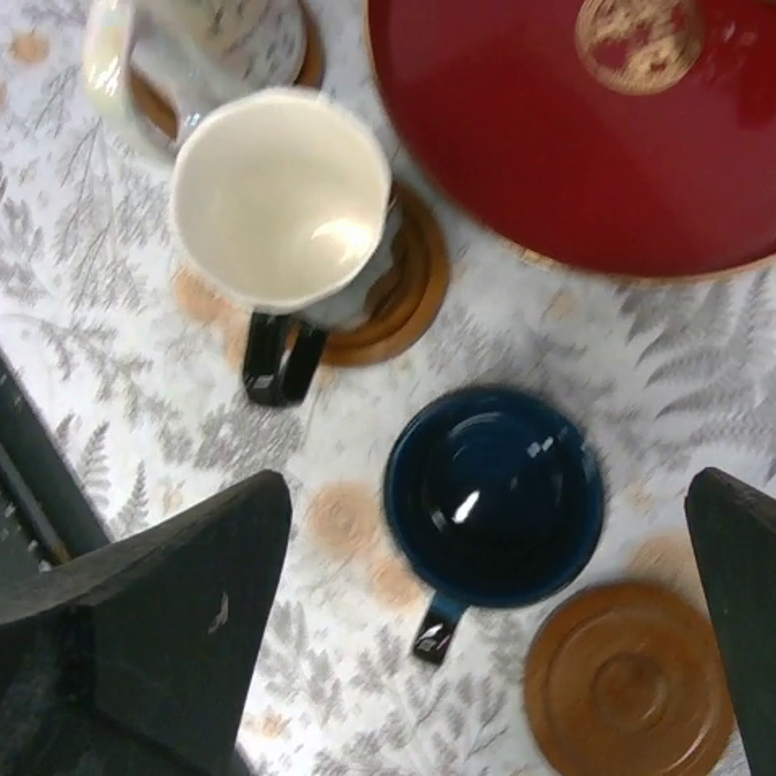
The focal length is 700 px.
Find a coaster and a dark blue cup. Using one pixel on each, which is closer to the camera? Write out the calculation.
Coaster: pixel (624, 686), depth ≈ 35.4 cm
Dark blue cup: pixel (492, 472), depth ≈ 31.2 cm
Comparison: 31.2 < 35.4
Answer: dark blue cup
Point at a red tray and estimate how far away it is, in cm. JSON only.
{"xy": [658, 136], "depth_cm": 38.1}
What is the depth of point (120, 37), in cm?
26.9
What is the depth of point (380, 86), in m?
0.361
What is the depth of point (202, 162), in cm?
26.3
